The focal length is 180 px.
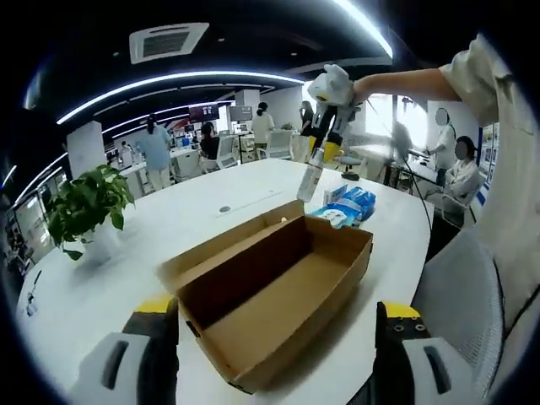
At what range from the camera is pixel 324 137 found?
0.365m

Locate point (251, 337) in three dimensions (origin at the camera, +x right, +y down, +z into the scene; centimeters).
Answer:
(-4.2, 17.8, 22.8)

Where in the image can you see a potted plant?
[89, 202]

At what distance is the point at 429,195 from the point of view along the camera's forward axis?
1.230 metres

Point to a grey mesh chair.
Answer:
(460, 294)

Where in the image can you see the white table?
(126, 278)

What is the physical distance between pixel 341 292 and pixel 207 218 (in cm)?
48.6

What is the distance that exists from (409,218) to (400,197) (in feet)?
0.647

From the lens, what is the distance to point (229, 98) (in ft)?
17.686

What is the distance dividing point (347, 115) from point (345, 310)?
0.360m

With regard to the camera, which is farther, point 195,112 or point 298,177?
point 195,112

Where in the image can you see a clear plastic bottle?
(310, 177)

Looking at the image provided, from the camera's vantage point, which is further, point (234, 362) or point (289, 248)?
point (289, 248)

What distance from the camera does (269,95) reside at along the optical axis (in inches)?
207.08

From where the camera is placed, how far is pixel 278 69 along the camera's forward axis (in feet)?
11.526

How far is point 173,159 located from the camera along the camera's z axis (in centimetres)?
248.6

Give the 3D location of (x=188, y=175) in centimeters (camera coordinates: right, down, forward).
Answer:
(-156.2, -77.3, 273.7)

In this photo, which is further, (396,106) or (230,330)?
(396,106)

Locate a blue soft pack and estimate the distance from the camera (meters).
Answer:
[350,205], 0.498 meters

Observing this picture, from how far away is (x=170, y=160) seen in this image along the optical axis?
2.369m

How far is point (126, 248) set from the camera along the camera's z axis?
417 millimetres

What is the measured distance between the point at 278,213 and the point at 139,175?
10.385 feet
